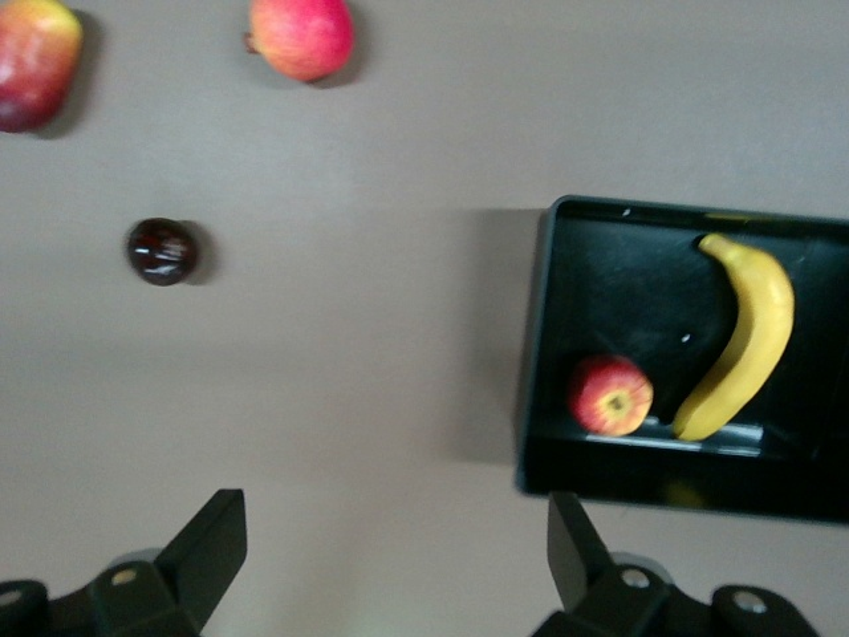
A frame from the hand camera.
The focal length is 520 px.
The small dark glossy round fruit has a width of 6 cm.
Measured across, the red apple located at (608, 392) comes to 7 cm.
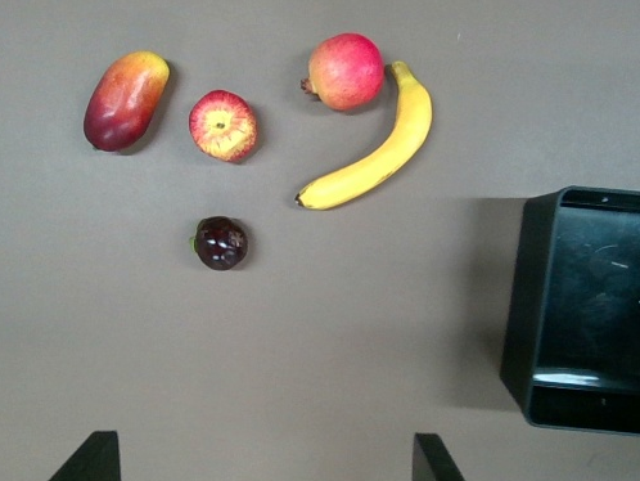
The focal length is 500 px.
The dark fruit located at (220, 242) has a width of 6 cm.
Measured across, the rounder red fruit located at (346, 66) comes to 8 cm.
